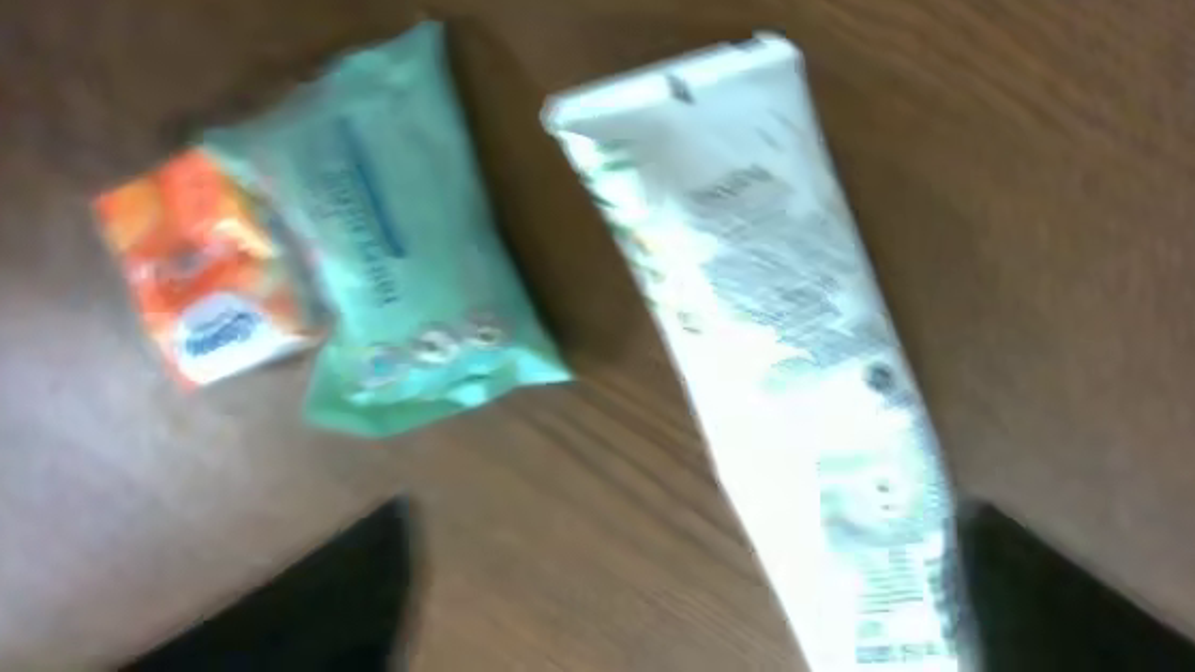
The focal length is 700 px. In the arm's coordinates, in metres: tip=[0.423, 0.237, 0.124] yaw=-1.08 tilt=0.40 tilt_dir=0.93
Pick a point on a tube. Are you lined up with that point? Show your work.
Tube: pixel (802, 364)
Where the gripper would land: (750, 365)
Offset right in the image ≈ 0.015 m
Offset up in the image ≈ 0.005 m
Image right, in the arm's axes = (cos(yaw), sin(yaw)) = (cos(-1.08), sin(-1.08)) = (0.471, -0.882)
Image up, in the arm's axes = (-sin(yaw), cos(yaw)) = (0.882, 0.471)
Move = offset right · image right + offset up · image up = 0.015 · (0.471, -0.882) + 0.005 · (0.882, 0.471) = (0.011, -0.011) m
New position = tip + move = (0.423, 0.237) + (0.011, -0.011) = (0.434, 0.226) m
Distance to move = √(0.011² + (-0.011)²) = 0.016 m
Lined up (within 0.02 m)? 0.016 < 0.02, so yes
